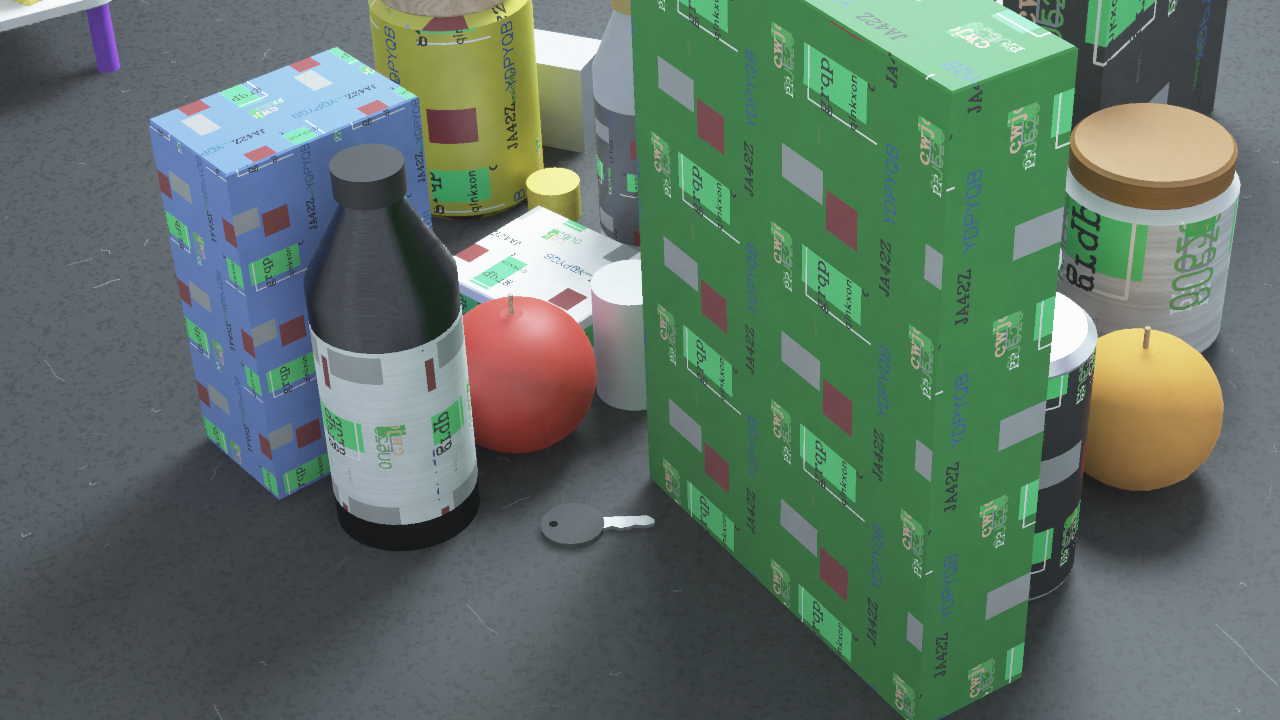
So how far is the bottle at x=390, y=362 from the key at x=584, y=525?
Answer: 123 mm
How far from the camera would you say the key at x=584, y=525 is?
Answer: 965 mm
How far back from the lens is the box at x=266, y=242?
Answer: 921 mm
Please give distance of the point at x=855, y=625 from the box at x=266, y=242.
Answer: 288 mm
